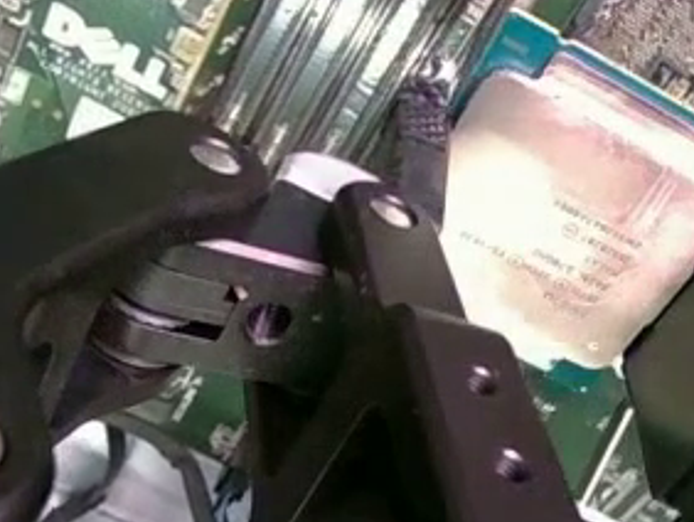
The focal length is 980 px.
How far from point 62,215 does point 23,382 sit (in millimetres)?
22

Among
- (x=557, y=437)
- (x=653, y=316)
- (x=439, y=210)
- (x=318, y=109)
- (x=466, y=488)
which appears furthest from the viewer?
(x=557, y=437)

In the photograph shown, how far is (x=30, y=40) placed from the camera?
0.687 ft

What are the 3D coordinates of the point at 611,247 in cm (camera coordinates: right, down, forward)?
(4.0, -0.2, 14.3)

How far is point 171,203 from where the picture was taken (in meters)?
0.097

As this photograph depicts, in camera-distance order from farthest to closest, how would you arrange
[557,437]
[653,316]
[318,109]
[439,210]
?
[557,437]
[318,109]
[653,316]
[439,210]

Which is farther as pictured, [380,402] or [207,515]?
[207,515]

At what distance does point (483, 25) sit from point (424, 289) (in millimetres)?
99

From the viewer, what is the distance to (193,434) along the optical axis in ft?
0.853

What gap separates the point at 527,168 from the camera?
13.8 cm

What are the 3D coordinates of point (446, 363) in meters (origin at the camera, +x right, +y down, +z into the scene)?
(0.009, 0.009, 0.084)

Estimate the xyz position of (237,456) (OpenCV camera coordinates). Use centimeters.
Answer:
(-2.8, 5.1, 26.0)

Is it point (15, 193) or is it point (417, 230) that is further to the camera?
point (417, 230)

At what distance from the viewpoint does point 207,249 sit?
102 mm

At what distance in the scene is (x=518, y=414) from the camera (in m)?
0.082

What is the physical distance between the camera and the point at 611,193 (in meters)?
0.138

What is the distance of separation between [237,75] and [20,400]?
0.137m

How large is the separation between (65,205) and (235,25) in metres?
0.096

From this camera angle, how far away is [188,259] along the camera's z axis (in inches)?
4.00

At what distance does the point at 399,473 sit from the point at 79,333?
34mm

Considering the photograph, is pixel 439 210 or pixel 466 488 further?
pixel 439 210

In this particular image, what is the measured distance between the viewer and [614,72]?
0.139 meters

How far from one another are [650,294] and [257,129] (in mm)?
93
